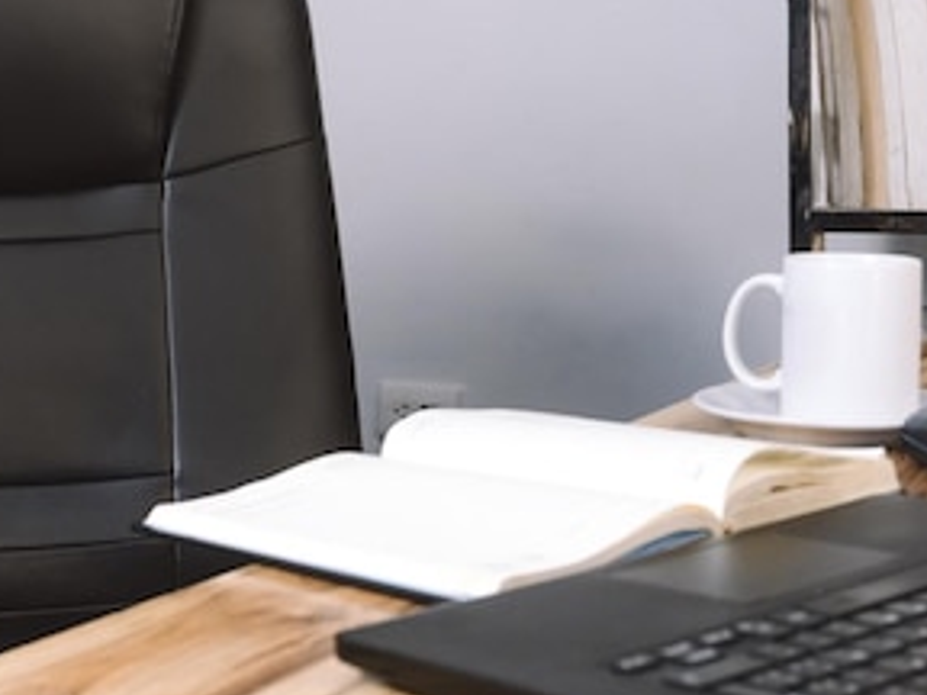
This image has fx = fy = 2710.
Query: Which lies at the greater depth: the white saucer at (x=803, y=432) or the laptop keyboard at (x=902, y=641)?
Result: white saucer
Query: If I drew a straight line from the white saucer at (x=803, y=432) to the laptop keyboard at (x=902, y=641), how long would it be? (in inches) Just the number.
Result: 18.5
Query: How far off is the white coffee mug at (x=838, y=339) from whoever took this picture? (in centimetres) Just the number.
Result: 153.6
